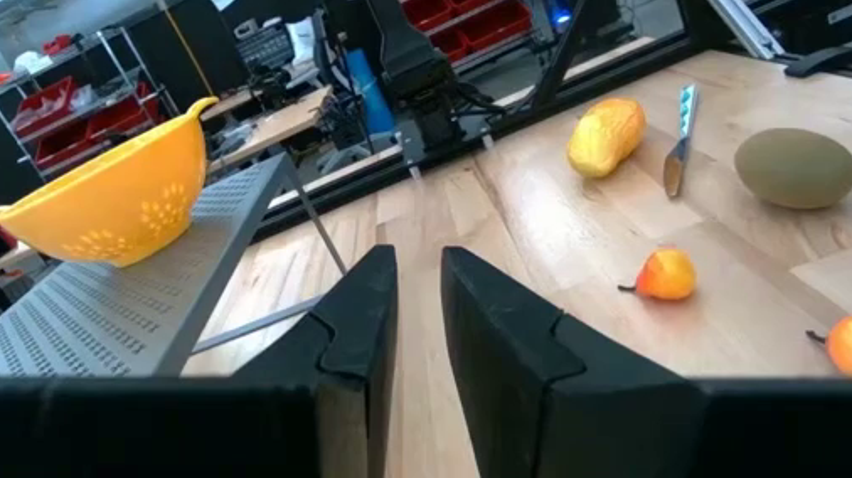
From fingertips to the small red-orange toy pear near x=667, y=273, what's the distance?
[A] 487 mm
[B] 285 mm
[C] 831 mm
B

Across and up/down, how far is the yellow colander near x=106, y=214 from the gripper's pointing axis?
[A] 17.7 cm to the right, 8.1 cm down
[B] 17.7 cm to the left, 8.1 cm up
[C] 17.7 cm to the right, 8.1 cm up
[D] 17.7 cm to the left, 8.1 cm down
D

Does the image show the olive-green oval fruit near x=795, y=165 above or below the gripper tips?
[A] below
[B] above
B

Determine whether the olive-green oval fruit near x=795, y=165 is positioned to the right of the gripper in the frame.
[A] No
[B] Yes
B

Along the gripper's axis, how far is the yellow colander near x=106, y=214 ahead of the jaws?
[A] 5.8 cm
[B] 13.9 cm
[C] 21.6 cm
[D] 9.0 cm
C

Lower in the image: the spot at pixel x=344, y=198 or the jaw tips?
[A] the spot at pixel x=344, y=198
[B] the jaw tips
B

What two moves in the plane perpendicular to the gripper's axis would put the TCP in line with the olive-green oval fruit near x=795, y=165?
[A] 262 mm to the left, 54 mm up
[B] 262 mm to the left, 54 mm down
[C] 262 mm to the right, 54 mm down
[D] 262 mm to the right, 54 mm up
C

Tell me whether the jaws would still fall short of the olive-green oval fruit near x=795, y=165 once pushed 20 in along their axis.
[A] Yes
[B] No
B

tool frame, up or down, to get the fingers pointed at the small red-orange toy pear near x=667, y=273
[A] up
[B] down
B

